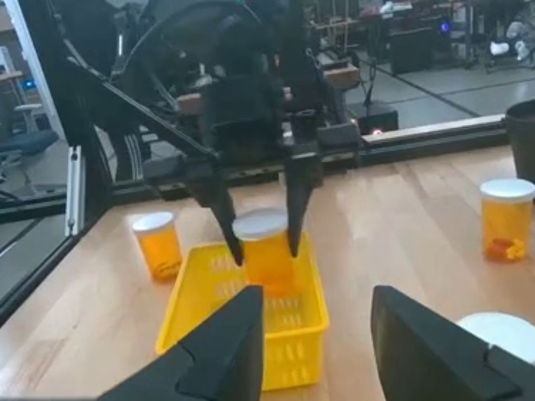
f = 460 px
remaining stroke from the fingertips to the white cap @ (258, 223)	10.1 inches.
fingertips to the basket @ (211, 276) along approach axis	11.1 inches.
TCP lateral offset to the basket @ (211, 276)	Left by 2.9 inches.
TCP lateral offset to the white cap @ (258, 223)	Left by 1.1 inches.
